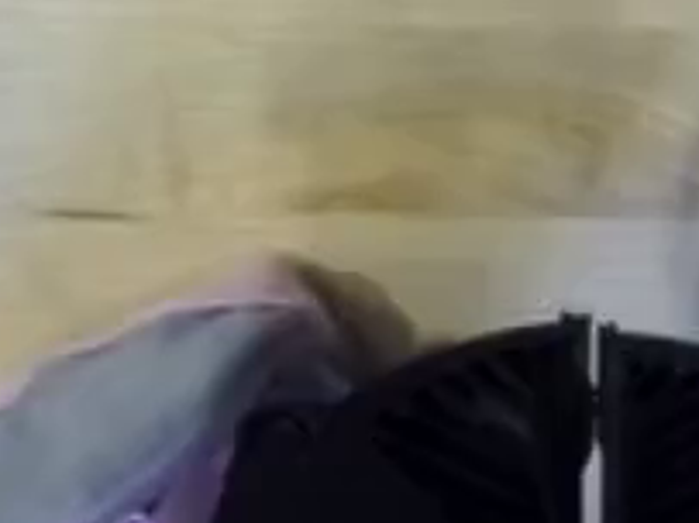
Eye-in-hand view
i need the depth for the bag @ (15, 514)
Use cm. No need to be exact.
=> 29 centimetres
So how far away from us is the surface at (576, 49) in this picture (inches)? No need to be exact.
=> 12 inches
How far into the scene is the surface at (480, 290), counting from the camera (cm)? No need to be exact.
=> 32 centimetres
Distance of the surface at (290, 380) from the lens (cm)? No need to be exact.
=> 30 centimetres
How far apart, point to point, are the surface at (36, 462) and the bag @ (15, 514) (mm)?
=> 16 millimetres
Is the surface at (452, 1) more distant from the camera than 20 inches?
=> no
